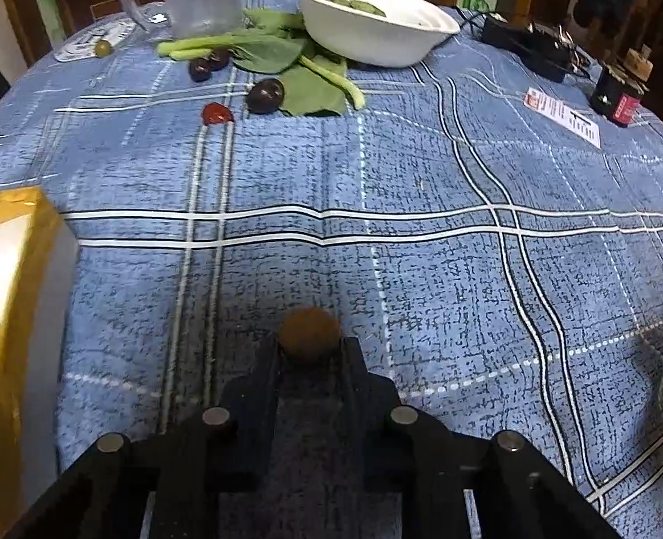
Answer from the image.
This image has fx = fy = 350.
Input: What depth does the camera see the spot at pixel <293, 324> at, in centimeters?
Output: 12.1 cm
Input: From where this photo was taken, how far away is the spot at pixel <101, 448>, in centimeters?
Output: 6.0 cm
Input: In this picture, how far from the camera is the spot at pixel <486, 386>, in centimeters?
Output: 12.6 cm
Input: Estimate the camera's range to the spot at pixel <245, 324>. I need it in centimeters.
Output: 13.6 cm
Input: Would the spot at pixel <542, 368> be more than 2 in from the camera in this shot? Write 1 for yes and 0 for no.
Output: 1
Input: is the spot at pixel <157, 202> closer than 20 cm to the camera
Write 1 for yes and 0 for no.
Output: 1
